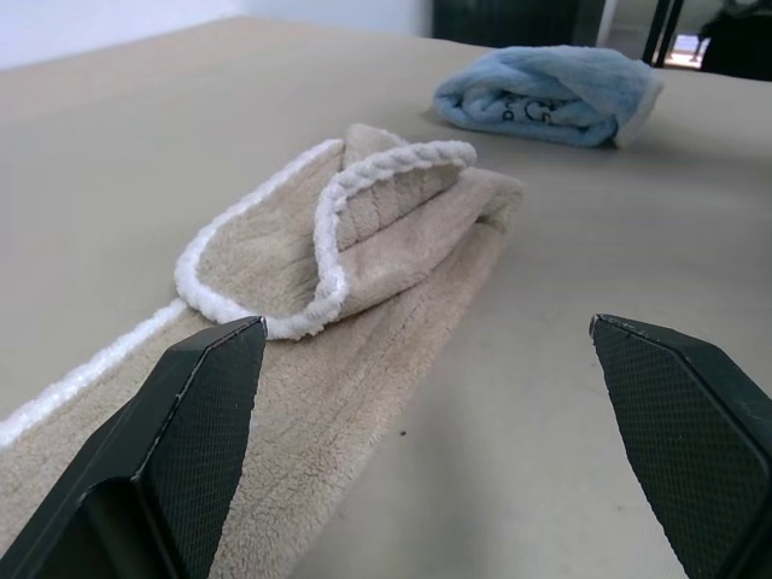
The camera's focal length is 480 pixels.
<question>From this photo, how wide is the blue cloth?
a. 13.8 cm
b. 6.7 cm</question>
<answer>b</answer>
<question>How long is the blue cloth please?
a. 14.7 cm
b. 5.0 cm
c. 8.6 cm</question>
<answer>a</answer>
